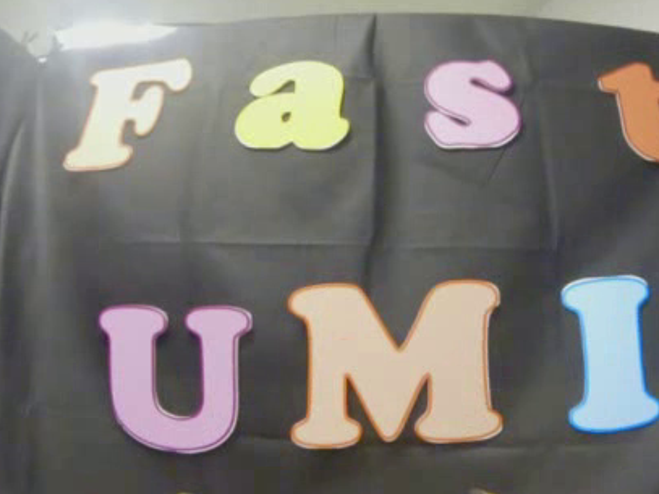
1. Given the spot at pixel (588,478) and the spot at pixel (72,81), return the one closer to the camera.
The spot at pixel (588,478).
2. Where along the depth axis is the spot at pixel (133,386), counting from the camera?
Roughly 36.6 inches.
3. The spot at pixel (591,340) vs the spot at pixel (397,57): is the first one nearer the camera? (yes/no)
Yes.
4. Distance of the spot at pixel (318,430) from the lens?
Roughly 33.8 inches.
